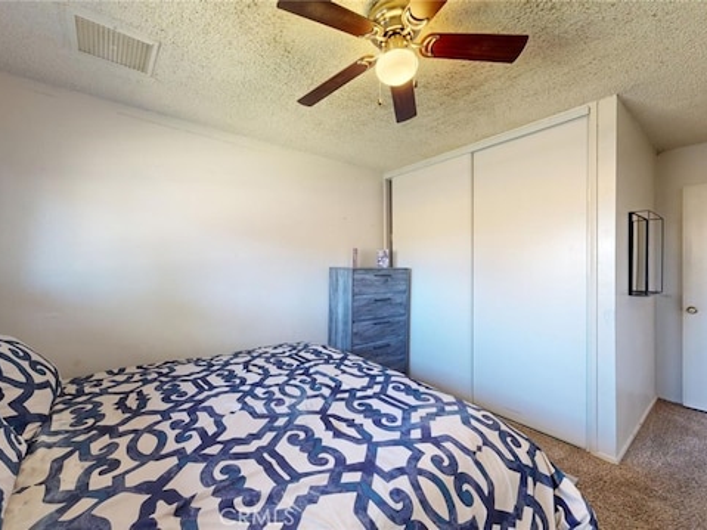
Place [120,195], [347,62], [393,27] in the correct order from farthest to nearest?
[120,195] → [347,62] → [393,27]

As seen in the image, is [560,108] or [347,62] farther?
[560,108]

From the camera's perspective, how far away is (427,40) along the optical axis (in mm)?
1270

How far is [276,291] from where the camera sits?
280 centimetres

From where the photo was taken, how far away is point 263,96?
2028 millimetres

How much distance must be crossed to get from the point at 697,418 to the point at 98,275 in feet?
15.0

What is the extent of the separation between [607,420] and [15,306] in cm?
363

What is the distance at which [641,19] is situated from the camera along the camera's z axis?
4.75ft

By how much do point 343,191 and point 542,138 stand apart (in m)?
1.73

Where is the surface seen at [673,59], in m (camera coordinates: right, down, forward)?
(1.64, -1.05, 1.72)

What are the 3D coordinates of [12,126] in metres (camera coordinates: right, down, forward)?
(-1.98, -0.80, 1.77)

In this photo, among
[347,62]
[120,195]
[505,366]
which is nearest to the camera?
[347,62]

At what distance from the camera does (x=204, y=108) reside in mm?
2165

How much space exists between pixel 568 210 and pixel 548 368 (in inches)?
44.2

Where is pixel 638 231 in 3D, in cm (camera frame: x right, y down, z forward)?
(215, -26, 252)

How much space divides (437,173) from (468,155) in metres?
0.34

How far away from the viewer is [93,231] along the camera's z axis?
1993mm

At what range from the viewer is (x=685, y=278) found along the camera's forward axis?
293cm

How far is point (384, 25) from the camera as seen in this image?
126 cm

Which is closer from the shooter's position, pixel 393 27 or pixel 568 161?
pixel 393 27

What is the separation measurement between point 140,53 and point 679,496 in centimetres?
361

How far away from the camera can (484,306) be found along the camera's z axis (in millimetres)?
2738

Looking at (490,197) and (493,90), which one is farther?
(490,197)
